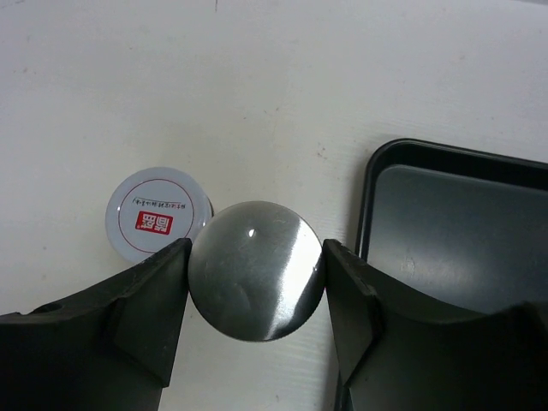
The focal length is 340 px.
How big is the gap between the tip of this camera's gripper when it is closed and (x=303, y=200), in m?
0.15

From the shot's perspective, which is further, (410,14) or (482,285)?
(410,14)

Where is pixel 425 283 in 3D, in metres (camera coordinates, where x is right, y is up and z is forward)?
(0.134, -0.063, 0.283)

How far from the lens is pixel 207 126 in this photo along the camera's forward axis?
0.31 meters

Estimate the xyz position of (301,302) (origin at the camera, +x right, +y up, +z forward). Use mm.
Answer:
(13, -36, 132)

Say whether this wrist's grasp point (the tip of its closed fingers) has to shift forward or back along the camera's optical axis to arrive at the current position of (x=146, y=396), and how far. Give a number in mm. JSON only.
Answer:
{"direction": "back", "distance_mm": 51}

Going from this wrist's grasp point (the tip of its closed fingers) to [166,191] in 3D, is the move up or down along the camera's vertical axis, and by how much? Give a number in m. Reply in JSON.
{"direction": "up", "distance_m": 0.028}

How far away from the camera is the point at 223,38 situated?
0.33m

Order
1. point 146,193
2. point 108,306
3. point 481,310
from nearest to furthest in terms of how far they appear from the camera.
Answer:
1. point 108,306
2. point 146,193
3. point 481,310

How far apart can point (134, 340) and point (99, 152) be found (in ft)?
0.85

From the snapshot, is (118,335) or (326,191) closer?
(118,335)

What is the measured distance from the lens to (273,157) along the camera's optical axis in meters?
0.31

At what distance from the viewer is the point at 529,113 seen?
12.59 inches

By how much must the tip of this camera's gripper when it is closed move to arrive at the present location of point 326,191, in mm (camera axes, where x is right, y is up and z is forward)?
(58, 34, 150)

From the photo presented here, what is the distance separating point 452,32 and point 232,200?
11.20 inches

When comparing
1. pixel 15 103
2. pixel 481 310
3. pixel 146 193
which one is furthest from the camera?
pixel 15 103

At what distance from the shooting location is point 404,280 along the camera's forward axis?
0.28m

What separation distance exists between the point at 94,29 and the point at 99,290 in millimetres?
343

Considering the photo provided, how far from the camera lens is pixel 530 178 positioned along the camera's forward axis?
0.29 m

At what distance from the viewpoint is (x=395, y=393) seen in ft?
0.23

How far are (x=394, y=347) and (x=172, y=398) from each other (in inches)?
9.98

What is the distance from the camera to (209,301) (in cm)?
13.2

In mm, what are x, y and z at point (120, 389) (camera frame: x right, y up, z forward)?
(-37, -45, 82)

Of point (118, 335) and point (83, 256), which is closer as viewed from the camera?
point (118, 335)

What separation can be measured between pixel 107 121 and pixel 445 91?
32.6 cm

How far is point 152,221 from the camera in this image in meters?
0.20

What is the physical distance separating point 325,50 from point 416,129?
0.12 m
